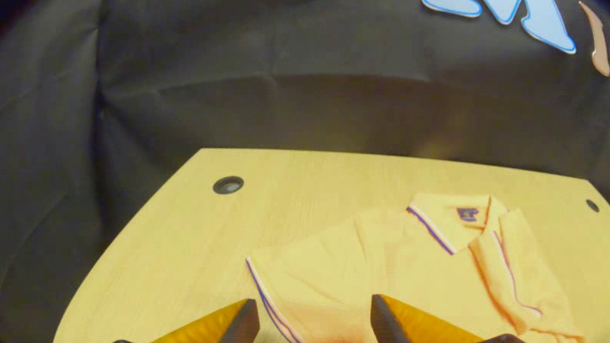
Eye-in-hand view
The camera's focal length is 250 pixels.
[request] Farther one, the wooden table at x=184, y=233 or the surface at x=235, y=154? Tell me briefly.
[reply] The surface at x=235, y=154, it's more distant.
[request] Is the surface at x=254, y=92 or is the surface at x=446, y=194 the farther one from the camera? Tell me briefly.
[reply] The surface at x=254, y=92 lies farther out.
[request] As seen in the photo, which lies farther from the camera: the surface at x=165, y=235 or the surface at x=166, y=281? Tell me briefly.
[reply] I think the surface at x=165, y=235.
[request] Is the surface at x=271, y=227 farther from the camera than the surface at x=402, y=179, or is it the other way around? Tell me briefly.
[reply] Farther: the surface at x=402, y=179
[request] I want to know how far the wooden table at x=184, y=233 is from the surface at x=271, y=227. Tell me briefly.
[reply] They're about 0.131 meters apart.
